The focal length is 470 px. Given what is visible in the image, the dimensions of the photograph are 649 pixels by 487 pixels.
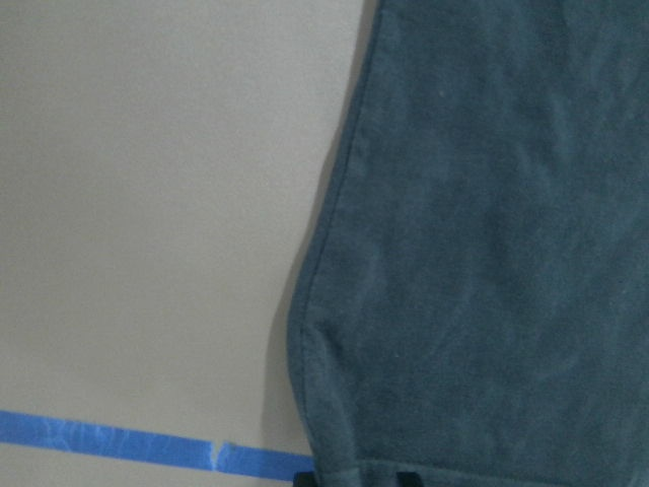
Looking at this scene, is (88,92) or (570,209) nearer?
(88,92)

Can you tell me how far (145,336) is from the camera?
0.146 meters

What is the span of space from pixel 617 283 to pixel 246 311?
13.8cm

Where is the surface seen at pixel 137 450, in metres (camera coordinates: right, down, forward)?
(-0.059, 0.065, 0.148)

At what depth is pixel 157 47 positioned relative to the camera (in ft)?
0.448

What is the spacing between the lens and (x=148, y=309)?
0.145 meters

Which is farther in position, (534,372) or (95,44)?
(534,372)

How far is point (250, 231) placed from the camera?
149 mm

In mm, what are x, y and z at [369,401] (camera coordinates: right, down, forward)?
(15, 53, 162)

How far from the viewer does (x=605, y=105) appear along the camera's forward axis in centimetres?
16.4

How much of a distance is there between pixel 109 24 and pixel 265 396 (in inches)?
4.80

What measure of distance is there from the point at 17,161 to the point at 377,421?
0.138m

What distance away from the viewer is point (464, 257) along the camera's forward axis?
0.163 metres

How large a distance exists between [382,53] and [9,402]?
155 millimetres

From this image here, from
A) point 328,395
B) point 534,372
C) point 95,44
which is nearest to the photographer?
point 95,44

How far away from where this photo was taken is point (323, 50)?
0.481 ft

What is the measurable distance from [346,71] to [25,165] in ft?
0.322

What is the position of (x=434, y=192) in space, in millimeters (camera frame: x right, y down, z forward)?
(37, -18, 158)

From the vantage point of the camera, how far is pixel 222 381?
15.2cm

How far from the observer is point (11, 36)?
0.422 feet

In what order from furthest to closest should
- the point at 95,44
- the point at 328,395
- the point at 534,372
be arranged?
the point at 534,372, the point at 328,395, the point at 95,44

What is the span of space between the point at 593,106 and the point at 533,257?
0.056 metres

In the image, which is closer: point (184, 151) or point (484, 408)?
point (184, 151)
